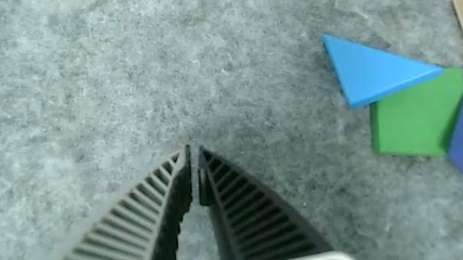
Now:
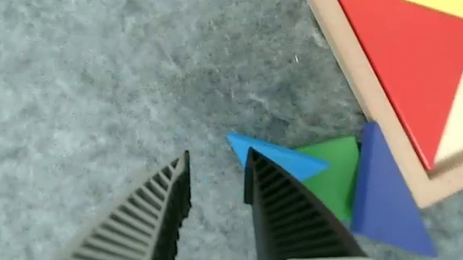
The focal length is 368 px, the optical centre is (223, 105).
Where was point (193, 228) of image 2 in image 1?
[256, 127]
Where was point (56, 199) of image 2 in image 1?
[117, 55]
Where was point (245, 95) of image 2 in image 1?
[349, 7]
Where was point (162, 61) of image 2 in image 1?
out of view
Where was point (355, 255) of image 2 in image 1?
on the gripper
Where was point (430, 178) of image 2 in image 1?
out of view
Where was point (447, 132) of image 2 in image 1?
out of view
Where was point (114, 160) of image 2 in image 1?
[192, 33]
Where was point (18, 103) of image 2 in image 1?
out of view
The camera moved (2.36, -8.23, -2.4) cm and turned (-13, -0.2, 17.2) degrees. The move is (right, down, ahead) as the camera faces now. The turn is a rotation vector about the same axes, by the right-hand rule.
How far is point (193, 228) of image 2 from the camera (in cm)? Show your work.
In image 1: (256, 127)
Lens distortion: small
Without the rotation = (256, 127) rotated by (13, 0.2, -17.2) degrees = (250, 33)
Parallax in y = 33 - 228 = -195 px
Pixels from centre = 33 - 105 = -72 px
Depth = (focal length * move down - pixels from centre * move ahead) / parallax = (368 * (-8.23) - (-72) * (-2.4)) / (-195) = (-3028.64 - 172.8) / (-195) = -3201.44 / (-195) = 16.4 cm
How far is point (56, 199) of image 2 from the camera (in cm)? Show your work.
In image 1: (117, 55)
Lens distortion: small
Without the rotation = (117, 55) rotated by (13, 0.2, -17.2) degrees = (90, 3)
Parallax in y = 3 - 199 = -196 px
Pixels from centre = 3 - 105 = -102 px
Depth = (focal length * move down - pixels from centre * move ahead) / parallax = (368 * (-8.23) - (-102) * (-2.4)) / (-196) = (-3028.64 - 244.8) / (-196) = -3273.44 / (-196) = 16.7 cm
